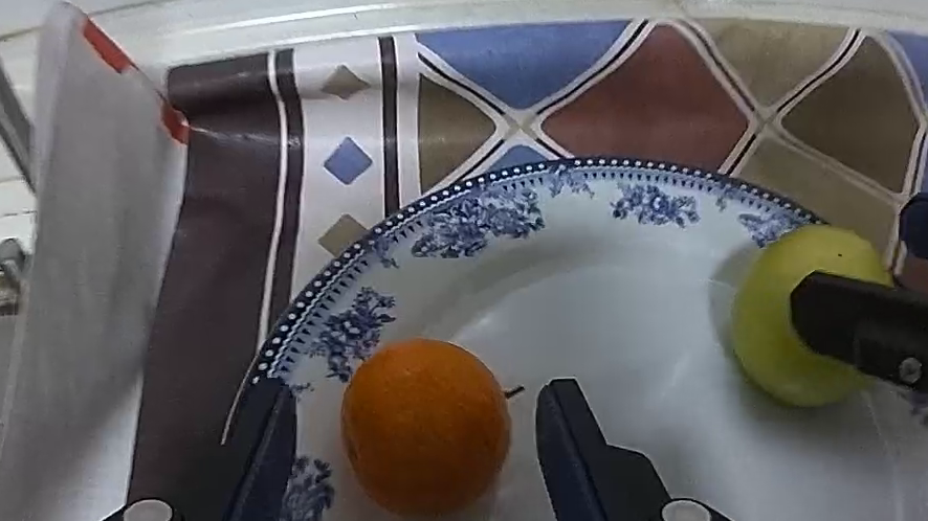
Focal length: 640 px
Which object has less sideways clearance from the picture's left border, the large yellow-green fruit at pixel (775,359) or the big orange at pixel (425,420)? the big orange
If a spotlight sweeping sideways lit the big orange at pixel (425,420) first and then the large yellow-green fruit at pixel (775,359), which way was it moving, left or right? right
